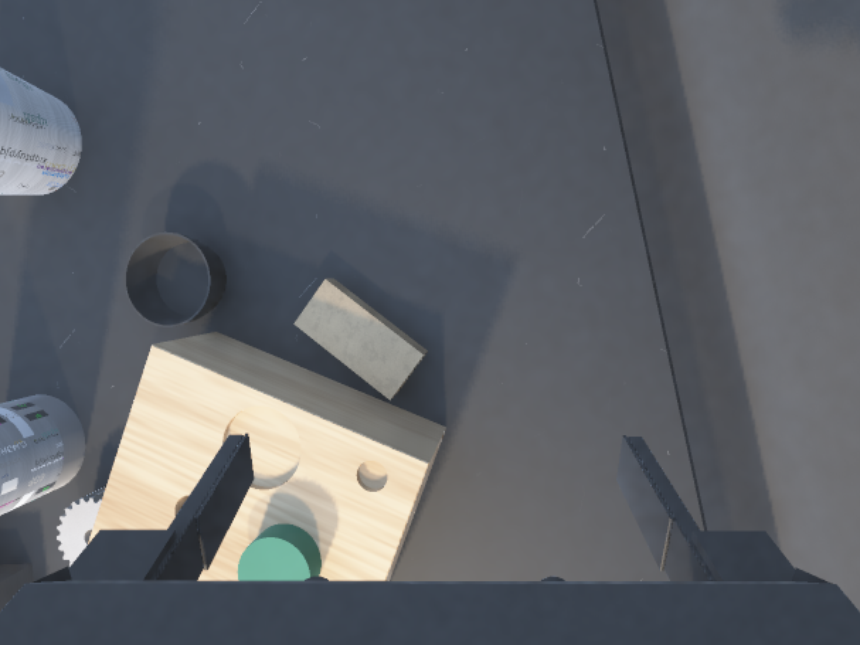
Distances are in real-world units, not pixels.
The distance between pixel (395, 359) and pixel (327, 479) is 6.7 cm.
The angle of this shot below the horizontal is 78°.
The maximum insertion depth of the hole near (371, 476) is 0.4 cm.
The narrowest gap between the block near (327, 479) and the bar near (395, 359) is 0.6 cm.
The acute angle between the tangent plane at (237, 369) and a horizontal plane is 90°.
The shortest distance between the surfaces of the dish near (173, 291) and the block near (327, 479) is 0.8 cm.
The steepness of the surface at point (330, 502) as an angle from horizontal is 0°.
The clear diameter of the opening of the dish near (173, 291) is 5.0 cm.
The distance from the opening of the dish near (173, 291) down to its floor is 1.9 cm.
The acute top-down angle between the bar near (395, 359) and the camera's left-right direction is 36°.
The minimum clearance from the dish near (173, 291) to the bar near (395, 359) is 4.7 cm.
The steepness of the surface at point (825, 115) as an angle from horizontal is 90°.
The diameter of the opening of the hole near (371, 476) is 1.4 cm.
